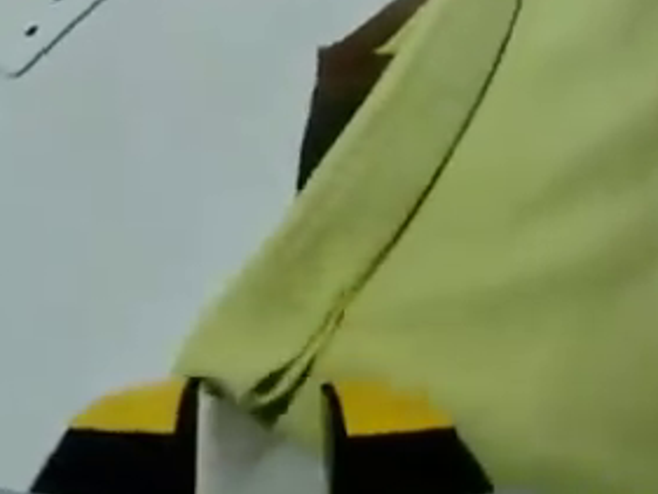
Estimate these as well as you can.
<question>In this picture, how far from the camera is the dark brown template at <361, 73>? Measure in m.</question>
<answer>0.181</answer>
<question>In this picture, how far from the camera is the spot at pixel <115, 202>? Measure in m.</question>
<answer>0.178</answer>
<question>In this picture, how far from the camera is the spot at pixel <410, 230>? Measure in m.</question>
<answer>0.151</answer>
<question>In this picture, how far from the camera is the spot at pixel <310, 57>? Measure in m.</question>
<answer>0.199</answer>
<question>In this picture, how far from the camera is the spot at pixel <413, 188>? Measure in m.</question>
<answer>0.156</answer>
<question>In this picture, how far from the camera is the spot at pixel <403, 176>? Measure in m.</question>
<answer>0.156</answer>
